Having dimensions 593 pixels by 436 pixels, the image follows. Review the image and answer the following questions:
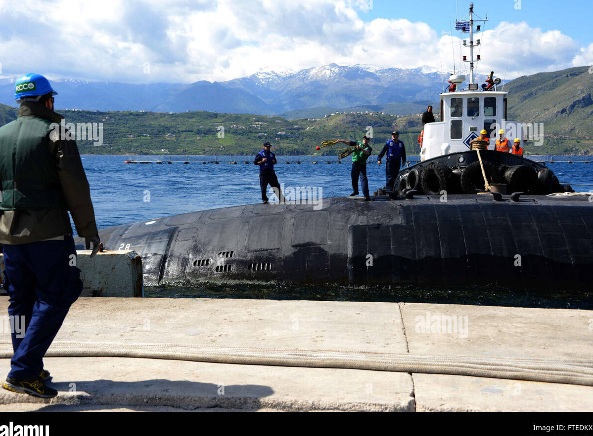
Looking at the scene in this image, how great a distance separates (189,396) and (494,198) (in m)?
11.8

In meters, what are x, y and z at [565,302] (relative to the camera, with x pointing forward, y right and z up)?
(11.90, 5.85, -1.85)

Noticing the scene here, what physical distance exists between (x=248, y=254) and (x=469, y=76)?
51.7ft

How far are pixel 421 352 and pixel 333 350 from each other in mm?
940

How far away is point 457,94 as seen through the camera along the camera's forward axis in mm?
21761

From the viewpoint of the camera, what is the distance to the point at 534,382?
500 cm

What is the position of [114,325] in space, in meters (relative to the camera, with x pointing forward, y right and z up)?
(7.07, -2.35, -1.39)

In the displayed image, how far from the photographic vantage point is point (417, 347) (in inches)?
234

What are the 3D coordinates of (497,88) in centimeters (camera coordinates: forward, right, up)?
(2278, 834, 540)

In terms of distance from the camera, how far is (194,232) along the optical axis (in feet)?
49.6

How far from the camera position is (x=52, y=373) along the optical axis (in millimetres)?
5253

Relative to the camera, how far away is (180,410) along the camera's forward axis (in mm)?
4505

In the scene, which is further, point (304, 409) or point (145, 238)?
point (145, 238)

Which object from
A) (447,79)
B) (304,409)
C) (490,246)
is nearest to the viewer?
(304,409)

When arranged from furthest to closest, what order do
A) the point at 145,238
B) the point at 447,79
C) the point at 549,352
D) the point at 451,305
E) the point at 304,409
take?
the point at 447,79 > the point at 145,238 > the point at 451,305 > the point at 549,352 > the point at 304,409

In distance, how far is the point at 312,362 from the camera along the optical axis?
5.39m

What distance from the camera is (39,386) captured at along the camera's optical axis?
180 inches

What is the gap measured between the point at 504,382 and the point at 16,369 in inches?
168

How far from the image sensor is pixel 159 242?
1516 centimetres

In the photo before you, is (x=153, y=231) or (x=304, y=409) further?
(x=153, y=231)

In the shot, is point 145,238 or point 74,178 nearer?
point 74,178

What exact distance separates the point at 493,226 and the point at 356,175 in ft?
16.5

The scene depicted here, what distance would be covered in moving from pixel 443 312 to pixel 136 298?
479cm
